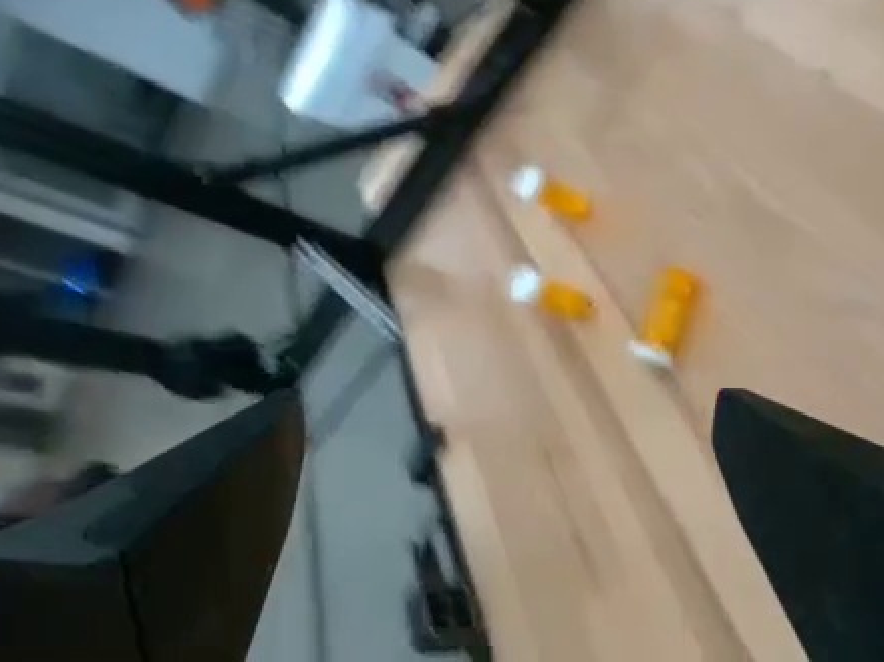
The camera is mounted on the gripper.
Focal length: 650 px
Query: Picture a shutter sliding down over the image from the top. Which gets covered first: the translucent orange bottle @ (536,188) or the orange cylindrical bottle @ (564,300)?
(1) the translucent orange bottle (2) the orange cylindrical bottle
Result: (1)
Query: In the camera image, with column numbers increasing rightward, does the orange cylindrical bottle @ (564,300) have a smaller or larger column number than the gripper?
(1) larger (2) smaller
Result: (1)
